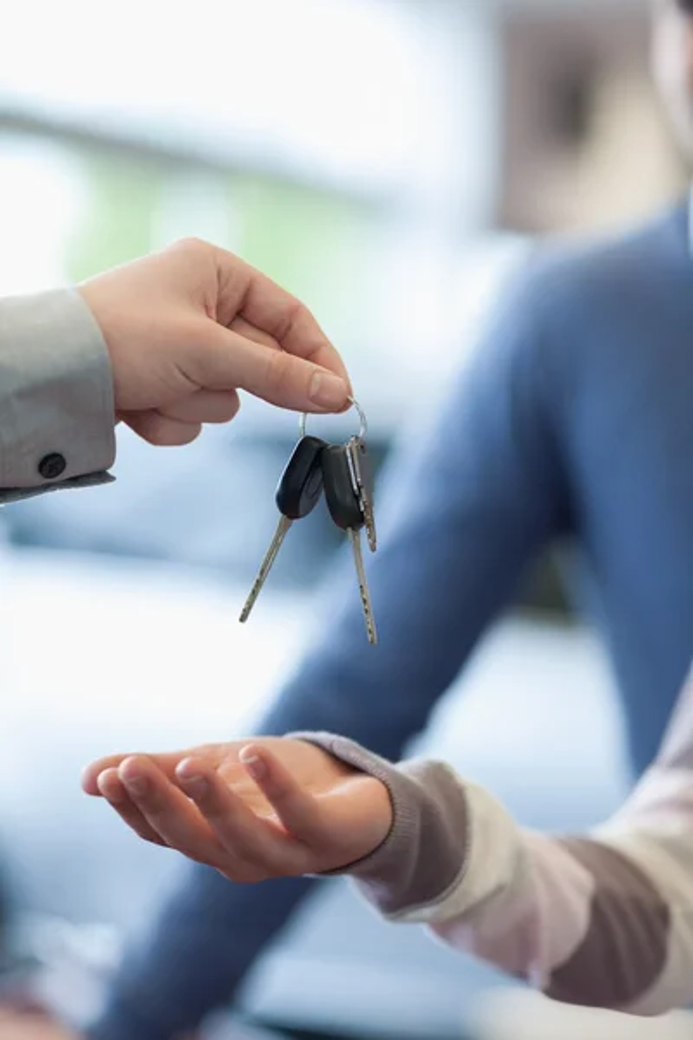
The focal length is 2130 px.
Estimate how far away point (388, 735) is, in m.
1.202
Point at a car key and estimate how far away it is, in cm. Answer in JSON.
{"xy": [349, 519], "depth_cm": 82.6}
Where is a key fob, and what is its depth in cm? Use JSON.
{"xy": [302, 479], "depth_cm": 82.9}
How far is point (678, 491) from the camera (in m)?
1.235
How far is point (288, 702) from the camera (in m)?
1.174
